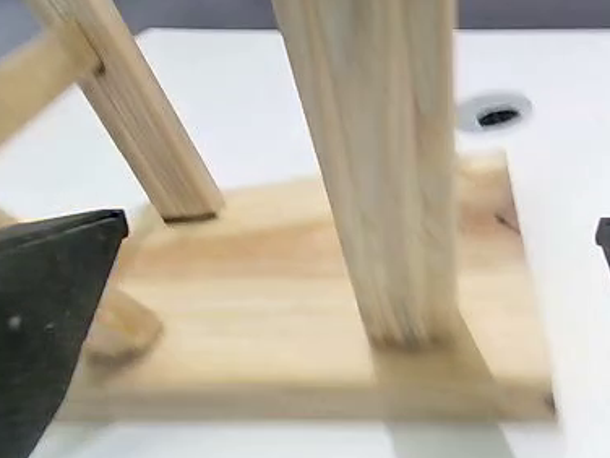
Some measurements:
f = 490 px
Prompt: Okay, the spot at (365, 324) versus the spot at (521, 439): which one's closer to the camera?
Response: the spot at (521, 439)

Prompt: Is the spot at (529, 423) nearer the camera than the spot at (26, 382), or is it the reverse?
Response: the spot at (26, 382)

Prompt: From the camera's viewpoint, is the spot at (547, 432) closer in than the spot at (107, 353)?
Response: yes

Prompt: Estimate how far the spot at (26, 382) lies from the spot at (547, 432) in the physical scene.
Response: ~0.160 m

Prompt: The spot at (521, 366) is how far from the camera?
Response: ~0.175 m

